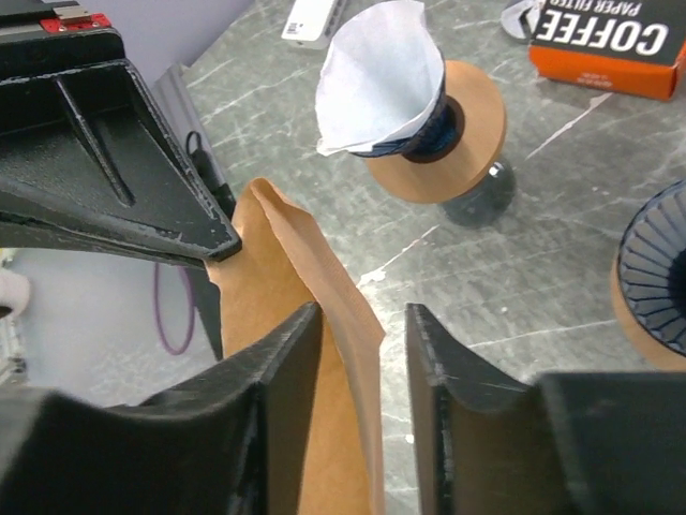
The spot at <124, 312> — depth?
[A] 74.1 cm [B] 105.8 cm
[A]
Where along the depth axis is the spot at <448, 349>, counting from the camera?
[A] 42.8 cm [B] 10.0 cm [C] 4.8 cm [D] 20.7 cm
[B]
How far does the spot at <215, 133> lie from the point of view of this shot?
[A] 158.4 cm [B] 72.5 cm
[B]
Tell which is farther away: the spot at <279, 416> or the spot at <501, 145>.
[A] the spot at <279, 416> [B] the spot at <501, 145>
[B]
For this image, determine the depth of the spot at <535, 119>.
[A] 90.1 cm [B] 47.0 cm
[B]
